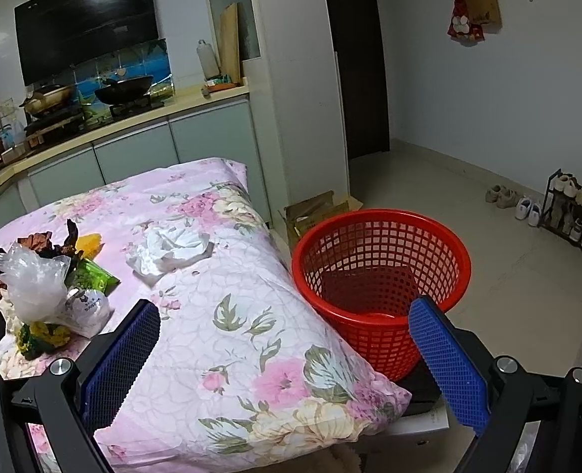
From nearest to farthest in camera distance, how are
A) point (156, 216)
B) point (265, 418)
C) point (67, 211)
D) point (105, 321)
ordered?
1. point (265, 418)
2. point (105, 321)
3. point (156, 216)
4. point (67, 211)

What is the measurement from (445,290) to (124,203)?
55.6 centimetres

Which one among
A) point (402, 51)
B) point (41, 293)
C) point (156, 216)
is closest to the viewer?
point (41, 293)

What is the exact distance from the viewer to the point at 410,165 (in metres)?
2.210

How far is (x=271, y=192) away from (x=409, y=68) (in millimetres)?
1540

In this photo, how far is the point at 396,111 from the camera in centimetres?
234.3

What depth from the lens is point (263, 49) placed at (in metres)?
0.997

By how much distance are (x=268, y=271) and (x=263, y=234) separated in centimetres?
9.5

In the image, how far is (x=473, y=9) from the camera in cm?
118.8

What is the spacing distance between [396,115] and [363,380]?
255.9 centimetres

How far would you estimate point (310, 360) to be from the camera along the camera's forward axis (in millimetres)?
225

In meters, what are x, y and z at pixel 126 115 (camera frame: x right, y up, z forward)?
(-0.771, 0.554, 1.216)

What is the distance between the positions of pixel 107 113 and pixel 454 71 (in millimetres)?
2185

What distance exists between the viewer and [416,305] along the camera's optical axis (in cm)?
10.8

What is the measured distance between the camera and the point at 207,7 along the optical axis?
143.3 centimetres

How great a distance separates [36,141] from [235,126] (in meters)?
1.205

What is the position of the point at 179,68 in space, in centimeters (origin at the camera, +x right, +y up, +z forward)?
(-66.8, 99.4, 155.5)

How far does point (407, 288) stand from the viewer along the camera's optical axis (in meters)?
0.443

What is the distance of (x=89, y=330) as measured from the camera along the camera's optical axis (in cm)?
25.4

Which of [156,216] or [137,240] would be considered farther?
[156,216]

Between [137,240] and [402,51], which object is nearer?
[137,240]

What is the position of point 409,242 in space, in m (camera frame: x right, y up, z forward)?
(0.167, -0.010, 0.414)
